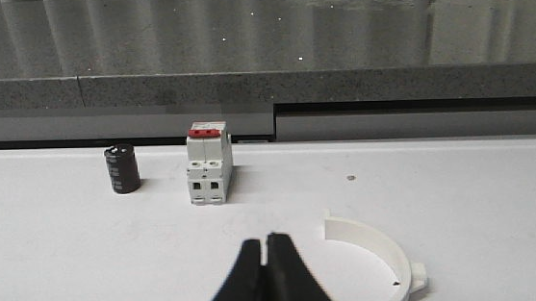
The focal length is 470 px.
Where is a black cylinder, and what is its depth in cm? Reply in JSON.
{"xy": [122, 169], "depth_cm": 49.3}
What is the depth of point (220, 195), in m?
0.47
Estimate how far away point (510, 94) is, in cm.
53.6
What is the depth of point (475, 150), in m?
0.55
